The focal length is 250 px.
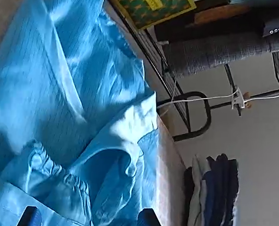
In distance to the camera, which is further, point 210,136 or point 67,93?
point 210,136

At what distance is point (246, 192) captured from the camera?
132.8cm

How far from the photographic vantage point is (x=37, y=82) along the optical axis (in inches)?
8.50

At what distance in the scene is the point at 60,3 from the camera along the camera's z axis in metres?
0.285

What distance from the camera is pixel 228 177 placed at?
0.605 meters

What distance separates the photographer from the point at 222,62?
2.848 ft

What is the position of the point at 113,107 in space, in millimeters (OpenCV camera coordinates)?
(-36, -8, 347)

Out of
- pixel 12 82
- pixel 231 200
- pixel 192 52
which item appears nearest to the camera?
pixel 12 82

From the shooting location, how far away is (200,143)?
1694mm

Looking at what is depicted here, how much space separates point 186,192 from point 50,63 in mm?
535

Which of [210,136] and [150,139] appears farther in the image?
[210,136]

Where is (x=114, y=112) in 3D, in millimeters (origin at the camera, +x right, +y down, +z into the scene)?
(-35, -1, 344)

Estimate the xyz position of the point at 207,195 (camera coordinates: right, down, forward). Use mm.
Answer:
(180, 199, 589)

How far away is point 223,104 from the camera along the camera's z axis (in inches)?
54.25

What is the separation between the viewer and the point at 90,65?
13.13 inches

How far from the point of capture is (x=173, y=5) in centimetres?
87.0

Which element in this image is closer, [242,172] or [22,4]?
[22,4]

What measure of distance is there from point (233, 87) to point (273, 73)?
52.4 cm

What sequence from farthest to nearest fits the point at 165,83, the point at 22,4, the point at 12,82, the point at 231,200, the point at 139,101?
the point at 165,83
the point at 231,200
the point at 139,101
the point at 22,4
the point at 12,82

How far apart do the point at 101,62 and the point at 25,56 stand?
5.83 inches

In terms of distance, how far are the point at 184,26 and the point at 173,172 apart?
2.077 feet

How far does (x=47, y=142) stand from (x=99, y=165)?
7.1cm

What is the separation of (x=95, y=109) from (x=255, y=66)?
4.884 ft
